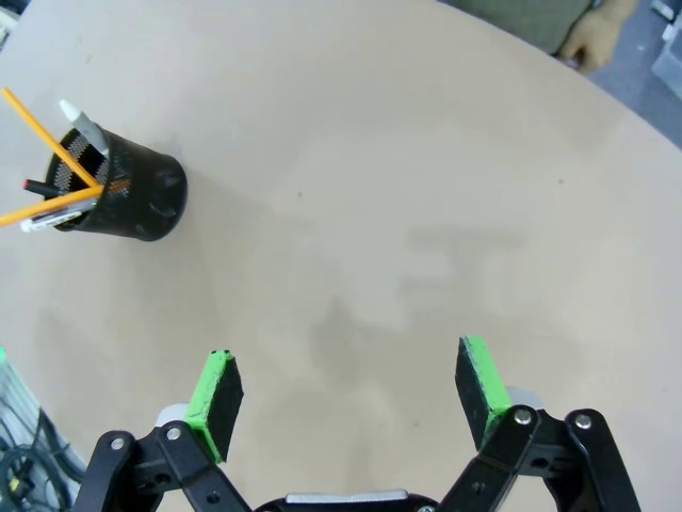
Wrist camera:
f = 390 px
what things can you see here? mesh cup with pens and pencils, table, gripper, cables, part of a person
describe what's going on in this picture an open gripper with green-edged fingers is over a pale table that has a black mesh cup of pens and pencils on it, with a person's hand at the top edge.
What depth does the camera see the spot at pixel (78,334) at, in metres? 0.340
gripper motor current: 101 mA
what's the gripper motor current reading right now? the gripper motor current is 101 mA.
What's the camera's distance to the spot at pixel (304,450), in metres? 0.286
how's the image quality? fairly bright but a bit soft, with faint shadows
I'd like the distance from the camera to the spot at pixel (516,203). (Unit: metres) 0.258
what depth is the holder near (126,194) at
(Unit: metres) 0.248
